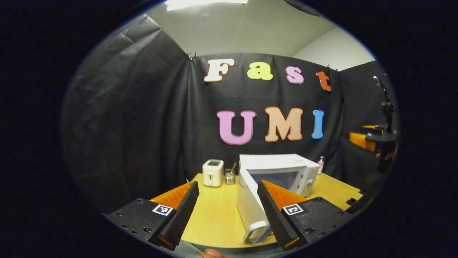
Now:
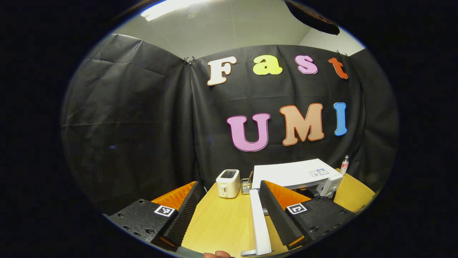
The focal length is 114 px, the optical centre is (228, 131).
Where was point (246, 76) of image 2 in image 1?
[240, 78]
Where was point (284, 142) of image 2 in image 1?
[266, 138]
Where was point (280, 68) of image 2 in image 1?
[271, 75]
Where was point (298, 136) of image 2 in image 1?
[279, 134]
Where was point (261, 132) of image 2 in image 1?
[247, 128]
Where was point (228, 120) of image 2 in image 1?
[218, 114]
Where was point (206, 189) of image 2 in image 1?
[189, 177]
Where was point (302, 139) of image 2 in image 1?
[282, 137]
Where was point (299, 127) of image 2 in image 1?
[280, 126]
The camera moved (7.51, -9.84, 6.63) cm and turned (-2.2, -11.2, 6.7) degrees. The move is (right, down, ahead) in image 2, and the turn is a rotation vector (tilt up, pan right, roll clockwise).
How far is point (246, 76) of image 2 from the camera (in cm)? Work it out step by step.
Match in image 1: (240, 78)
Lens distortion: too large to triangulate
Depth by eye: about 77.0 cm
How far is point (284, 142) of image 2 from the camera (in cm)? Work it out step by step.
Match in image 1: (266, 138)
Lens distortion: too large to triangulate
Depth by eye: about 71.1 cm
